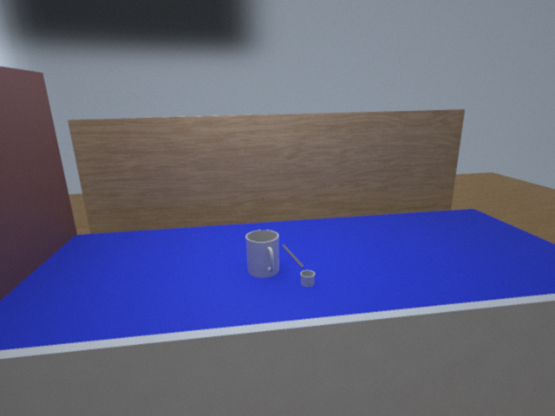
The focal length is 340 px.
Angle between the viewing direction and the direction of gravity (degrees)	72
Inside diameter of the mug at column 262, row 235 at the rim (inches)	4
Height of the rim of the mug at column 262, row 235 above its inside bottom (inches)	4
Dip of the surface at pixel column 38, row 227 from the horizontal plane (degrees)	90
